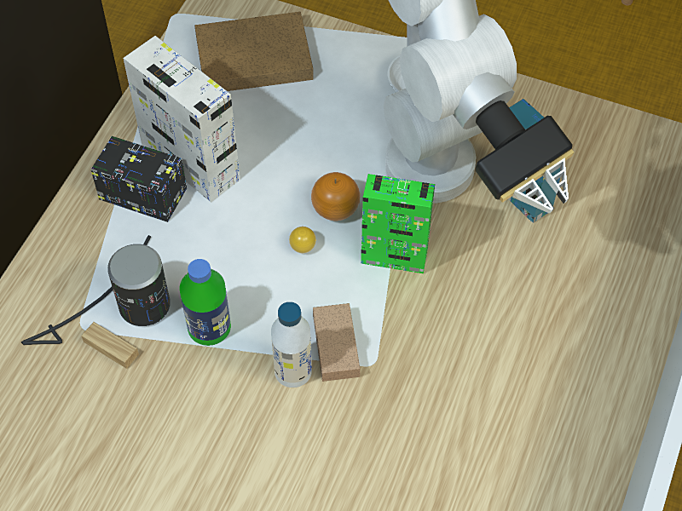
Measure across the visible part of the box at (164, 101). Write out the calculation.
Real size ≈ 21.8 cm
Endpoints: (125, 68), (238, 163)
Size in the image = √((238 - 125)² + (163 - 68)²) = 148 px
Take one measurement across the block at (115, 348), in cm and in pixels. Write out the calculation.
Real size ≈ 8.2 cm
Endpoints: (86, 330), (134, 360)
Size in the image = √((134 - 86)² + (360 - 330)²) = 57 px
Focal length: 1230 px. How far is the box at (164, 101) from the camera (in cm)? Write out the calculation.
Depth = focal length × real size / size in the image = 1230 × 21.8 / 148 = 181.2 cm
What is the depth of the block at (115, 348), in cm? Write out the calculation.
Depth = focal length × real size / size in the image = 1230 × 8.2 / 57 = 176.9 cm
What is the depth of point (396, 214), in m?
1.686
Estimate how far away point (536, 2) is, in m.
3.141
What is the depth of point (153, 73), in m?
1.743
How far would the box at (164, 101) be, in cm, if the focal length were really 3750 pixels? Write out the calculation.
Depth = focal length × real size / size in the image = 3750 × 21.8 / 148 = 552.4 cm
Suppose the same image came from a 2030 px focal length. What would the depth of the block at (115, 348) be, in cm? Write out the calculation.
Depth = focal length × real size / size in the image = 2030 × 8.2 / 57 = 292.0 cm
